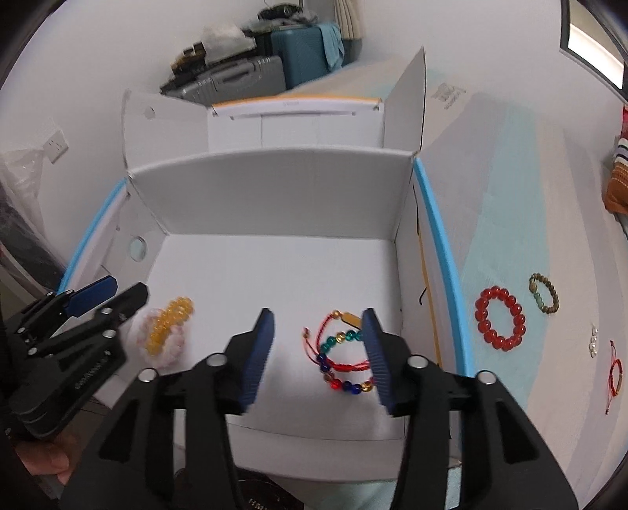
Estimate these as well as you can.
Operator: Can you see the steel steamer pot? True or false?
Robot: false
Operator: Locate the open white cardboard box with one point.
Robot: (275, 192)
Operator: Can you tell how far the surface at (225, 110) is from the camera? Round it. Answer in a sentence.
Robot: Relative to the camera, the surface at (225, 110) sits at a depth of 39 cm.
